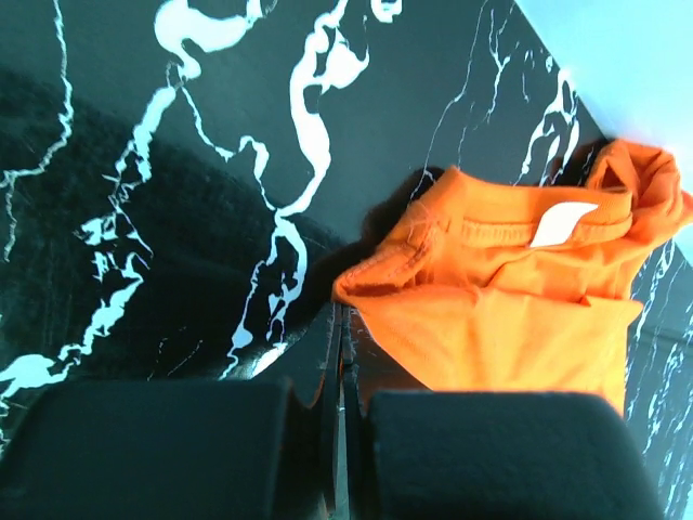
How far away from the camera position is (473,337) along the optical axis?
0.19 m

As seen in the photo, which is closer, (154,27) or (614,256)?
(154,27)

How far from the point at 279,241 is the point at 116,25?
7.3 centimetres

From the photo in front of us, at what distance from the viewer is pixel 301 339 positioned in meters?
0.11

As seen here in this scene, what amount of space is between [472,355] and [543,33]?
0.16 meters

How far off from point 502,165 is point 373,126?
8.1cm

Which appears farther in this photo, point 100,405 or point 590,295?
point 590,295

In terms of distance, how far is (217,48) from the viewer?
0.12m

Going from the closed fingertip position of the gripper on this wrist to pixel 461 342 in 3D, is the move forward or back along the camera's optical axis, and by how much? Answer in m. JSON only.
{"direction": "forward", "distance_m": 0.039}

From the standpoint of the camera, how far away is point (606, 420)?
0.105ft

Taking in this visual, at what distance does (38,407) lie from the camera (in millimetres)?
33

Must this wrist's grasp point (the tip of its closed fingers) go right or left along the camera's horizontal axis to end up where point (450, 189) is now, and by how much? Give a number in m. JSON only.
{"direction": "right", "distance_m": 0.043}

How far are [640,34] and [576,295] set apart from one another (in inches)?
5.17

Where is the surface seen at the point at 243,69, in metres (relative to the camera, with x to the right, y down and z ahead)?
(-0.031, -0.057, 0.124)

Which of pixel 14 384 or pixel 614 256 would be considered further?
pixel 614 256

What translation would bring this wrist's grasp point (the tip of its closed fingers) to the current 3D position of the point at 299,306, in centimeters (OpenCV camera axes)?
(-1.5, -0.4, 0.1)

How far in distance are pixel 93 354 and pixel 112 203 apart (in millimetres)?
42

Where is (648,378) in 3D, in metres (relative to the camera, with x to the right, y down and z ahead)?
(0.272, 0.104, 0.378)

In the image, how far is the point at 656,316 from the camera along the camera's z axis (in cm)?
36.4

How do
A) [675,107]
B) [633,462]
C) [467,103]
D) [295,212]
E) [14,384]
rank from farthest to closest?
[675,107], [467,103], [295,212], [14,384], [633,462]

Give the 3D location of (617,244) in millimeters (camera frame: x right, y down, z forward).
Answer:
(144, -11, 223)

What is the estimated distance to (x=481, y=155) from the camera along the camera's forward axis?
0.630 feet

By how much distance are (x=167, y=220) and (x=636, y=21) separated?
20.2cm

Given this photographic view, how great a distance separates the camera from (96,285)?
112 mm

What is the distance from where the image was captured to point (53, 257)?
0.344 feet

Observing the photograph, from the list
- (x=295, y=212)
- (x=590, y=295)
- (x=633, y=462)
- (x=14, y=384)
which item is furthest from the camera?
(x=590, y=295)

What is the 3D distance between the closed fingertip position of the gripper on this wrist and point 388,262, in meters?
0.03
